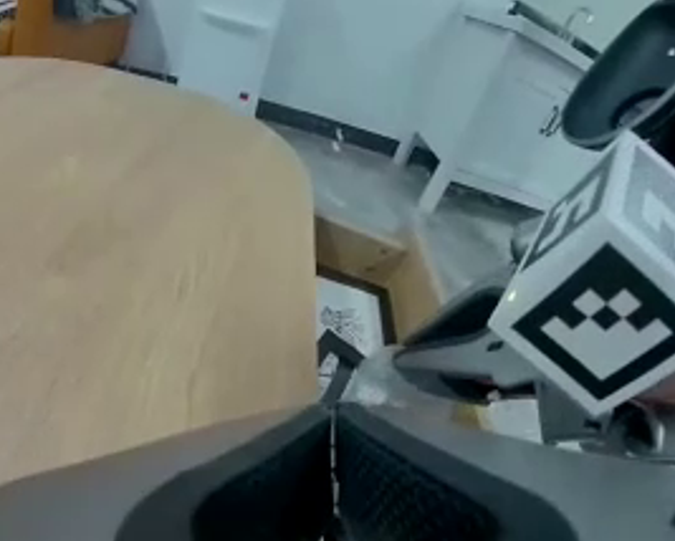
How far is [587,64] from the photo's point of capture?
3.614 feet

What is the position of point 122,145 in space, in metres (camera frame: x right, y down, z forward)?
(-0.195, -0.110, 0.306)

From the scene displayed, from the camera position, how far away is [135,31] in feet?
4.162

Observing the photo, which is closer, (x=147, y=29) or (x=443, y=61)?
(x=147, y=29)

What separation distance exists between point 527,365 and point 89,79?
522 millimetres

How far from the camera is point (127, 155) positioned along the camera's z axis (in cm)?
29.7

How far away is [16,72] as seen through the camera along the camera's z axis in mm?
334

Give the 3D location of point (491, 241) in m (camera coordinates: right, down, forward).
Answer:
(0.628, -0.111, 1.491)

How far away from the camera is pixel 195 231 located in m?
0.261

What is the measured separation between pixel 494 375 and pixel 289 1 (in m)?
1.597

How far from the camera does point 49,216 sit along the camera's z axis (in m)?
0.215

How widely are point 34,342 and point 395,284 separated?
1.233ft

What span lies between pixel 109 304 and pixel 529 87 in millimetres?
1438

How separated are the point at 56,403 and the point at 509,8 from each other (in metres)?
1.962

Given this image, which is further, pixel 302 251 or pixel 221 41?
pixel 221 41

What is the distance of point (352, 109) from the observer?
5.375ft

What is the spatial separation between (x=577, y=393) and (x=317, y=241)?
0.347 m

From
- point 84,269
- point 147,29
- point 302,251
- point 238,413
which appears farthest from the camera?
point 147,29

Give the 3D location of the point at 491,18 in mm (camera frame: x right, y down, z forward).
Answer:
(566, -899, 1151)

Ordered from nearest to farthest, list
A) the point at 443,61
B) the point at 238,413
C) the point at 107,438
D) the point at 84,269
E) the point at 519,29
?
1. the point at 107,438
2. the point at 238,413
3. the point at 84,269
4. the point at 519,29
5. the point at 443,61

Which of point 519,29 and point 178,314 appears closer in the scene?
point 178,314

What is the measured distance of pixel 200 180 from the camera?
0.308 m

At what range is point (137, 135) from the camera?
0.326m
